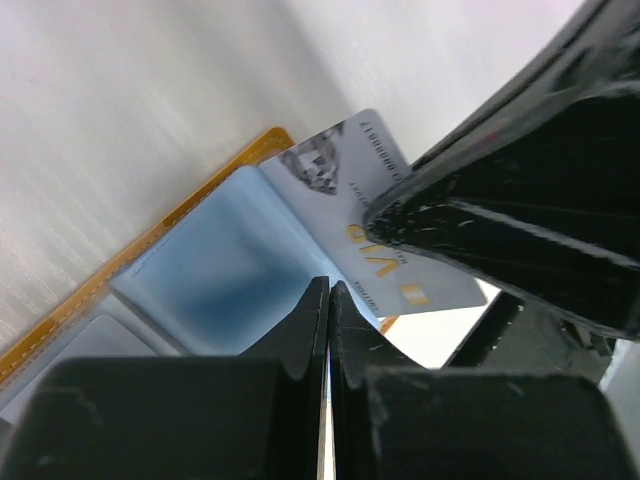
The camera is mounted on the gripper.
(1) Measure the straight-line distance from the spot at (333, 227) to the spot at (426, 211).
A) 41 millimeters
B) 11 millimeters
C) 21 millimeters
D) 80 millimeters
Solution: A) 41 millimeters
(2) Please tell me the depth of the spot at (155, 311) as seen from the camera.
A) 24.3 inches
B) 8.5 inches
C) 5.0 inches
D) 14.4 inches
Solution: C) 5.0 inches
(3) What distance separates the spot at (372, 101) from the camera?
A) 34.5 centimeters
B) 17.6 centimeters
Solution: B) 17.6 centimeters
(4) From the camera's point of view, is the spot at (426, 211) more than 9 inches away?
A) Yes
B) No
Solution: B) No
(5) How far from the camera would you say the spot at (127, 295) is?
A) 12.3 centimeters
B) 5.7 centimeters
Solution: A) 12.3 centimeters
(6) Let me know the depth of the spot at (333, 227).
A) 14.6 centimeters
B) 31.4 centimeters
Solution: A) 14.6 centimeters
